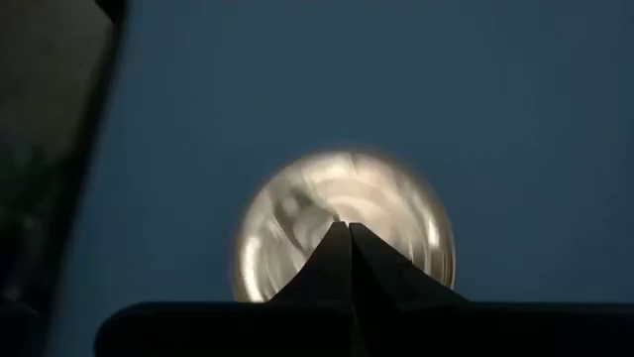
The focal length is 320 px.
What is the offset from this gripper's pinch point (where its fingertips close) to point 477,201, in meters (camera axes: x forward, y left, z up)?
(0.054, -0.070, 0.007)

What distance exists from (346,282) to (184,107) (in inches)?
7.17

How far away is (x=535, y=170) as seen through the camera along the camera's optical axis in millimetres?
164

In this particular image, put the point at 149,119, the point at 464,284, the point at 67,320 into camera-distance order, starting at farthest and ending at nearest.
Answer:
the point at 149,119, the point at 67,320, the point at 464,284

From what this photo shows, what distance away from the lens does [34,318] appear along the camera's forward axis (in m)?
0.173

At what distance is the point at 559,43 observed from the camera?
0.600 ft

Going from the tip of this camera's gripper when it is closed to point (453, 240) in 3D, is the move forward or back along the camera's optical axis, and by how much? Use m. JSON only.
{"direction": "forward", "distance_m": 0.047}

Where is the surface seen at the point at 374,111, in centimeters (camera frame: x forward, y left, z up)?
(18.6, -3.2, 3.9)

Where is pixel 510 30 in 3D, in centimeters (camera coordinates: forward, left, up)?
(19.0, -11.4, 8.9)

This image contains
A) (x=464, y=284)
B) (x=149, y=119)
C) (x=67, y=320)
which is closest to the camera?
(x=464, y=284)

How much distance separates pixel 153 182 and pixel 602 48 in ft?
0.890

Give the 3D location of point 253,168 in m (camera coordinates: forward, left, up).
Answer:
(0.187, 0.039, 0.007)

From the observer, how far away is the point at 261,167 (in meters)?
0.186

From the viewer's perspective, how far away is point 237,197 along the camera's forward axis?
18.3cm

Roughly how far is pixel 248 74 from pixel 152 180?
0.292 ft

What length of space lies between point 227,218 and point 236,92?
81 mm

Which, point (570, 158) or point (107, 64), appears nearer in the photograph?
point (570, 158)

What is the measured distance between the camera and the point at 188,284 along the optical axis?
0.171 metres

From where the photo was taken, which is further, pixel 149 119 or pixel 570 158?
pixel 149 119

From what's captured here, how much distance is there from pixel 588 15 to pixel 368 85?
13.4cm

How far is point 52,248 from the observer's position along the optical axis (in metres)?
0.191

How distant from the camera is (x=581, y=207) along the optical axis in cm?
15.5

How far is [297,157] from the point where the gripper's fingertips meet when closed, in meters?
0.085

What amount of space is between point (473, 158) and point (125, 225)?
200 millimetres

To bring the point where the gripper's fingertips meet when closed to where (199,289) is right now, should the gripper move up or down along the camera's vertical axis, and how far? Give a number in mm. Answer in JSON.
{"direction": "down", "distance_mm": 39}

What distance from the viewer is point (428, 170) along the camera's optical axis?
17.2 cm
